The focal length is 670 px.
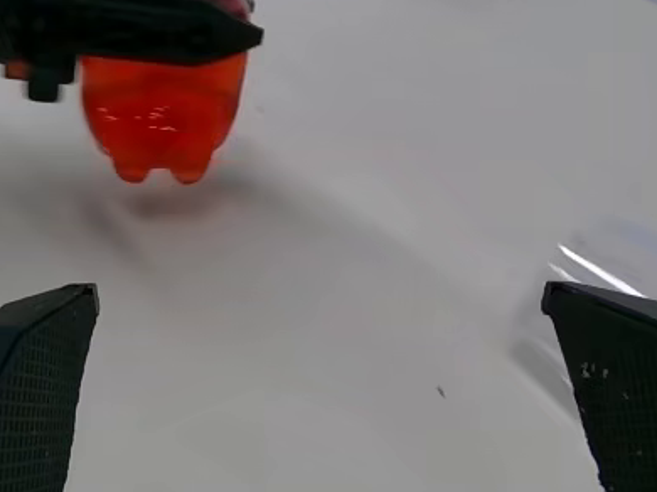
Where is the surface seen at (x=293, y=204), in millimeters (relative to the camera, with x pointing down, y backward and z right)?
(-21, -336, -18)

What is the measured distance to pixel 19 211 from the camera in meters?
0.296

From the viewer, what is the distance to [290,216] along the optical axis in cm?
32.9

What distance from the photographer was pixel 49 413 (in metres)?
0.078

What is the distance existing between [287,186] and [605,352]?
0.264 metres

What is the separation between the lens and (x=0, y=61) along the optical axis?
0.232m

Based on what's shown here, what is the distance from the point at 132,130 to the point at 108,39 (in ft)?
0.154

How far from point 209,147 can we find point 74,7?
0.087m

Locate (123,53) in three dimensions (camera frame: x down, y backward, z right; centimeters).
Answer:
(-7.1, -23.7, -7.5)

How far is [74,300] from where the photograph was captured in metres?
0.090

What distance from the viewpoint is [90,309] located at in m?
0.097

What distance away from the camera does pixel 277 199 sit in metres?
0.337

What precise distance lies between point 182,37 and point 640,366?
0.201 metres

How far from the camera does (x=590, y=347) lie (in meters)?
0.094

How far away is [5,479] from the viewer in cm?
6.5

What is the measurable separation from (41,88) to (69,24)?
1.23 inches

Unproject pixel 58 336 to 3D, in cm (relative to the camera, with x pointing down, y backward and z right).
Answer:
(1.2, -8.2, -3.5)
